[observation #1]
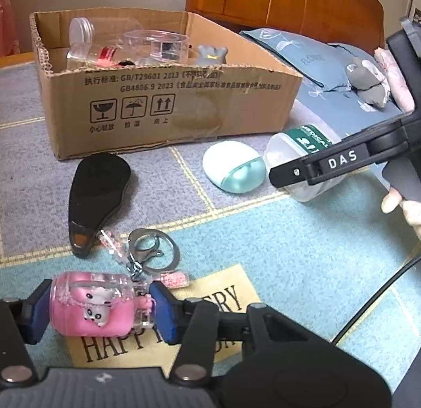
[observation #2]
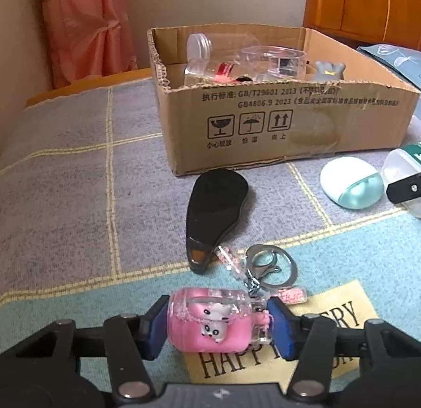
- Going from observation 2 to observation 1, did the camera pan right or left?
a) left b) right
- b) right
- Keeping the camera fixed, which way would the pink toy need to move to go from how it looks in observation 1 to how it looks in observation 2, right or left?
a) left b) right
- b) right
